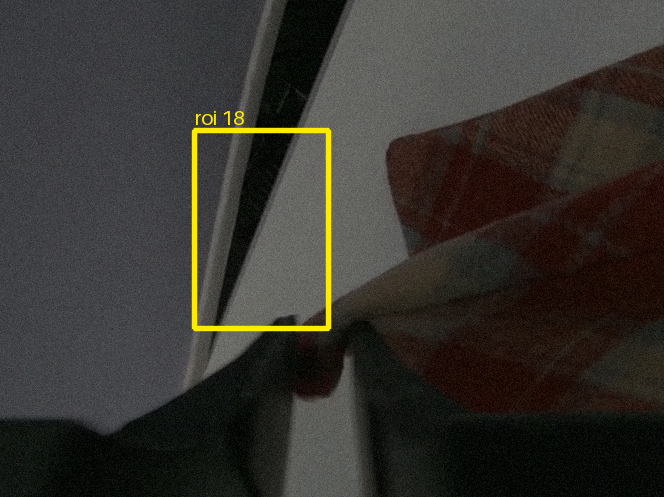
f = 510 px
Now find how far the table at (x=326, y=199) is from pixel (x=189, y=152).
About 0.097 metres.

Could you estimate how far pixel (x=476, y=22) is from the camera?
About 0.267 metres.

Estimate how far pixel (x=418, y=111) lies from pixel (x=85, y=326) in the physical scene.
About 0.250 metres.

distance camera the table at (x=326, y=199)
About 0.322 metres.

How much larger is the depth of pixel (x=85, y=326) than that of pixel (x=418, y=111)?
About 0.050 metres.

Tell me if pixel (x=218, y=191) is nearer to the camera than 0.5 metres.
Yes.

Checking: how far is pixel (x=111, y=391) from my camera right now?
About 0.375 metres.

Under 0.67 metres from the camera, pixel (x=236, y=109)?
Yes.

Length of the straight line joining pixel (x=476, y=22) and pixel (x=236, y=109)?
About 0.168 metres.

